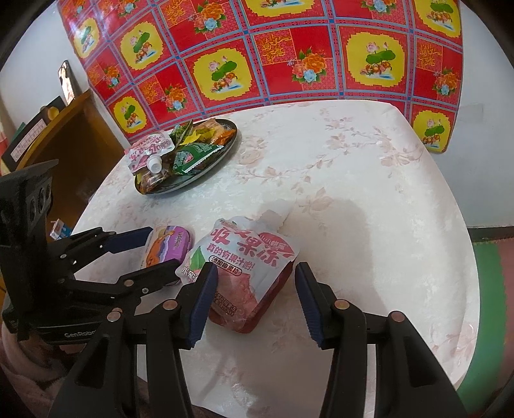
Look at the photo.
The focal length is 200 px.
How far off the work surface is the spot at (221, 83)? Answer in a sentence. Its height is 62 millimetres.
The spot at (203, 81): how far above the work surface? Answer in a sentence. It's 80 millimetres up.
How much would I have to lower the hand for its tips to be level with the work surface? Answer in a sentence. The tips are 18 millimetres up.
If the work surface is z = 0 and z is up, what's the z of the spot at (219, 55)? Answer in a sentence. It's 122 millimetres up.
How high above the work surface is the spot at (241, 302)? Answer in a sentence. Its height is 27 millimetres.
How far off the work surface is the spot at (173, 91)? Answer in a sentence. Its height is 85 millimetres.
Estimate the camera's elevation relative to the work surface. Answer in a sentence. It's 138 millimetres up.
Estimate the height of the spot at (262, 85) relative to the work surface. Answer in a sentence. Its height is 36 millimetres.
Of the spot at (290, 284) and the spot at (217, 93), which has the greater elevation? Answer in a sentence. It's the spot at (217, 93).
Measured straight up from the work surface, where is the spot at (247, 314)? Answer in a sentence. Its height is 26 millimetres.
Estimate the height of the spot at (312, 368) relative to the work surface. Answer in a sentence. Its height is 0 millimetres.
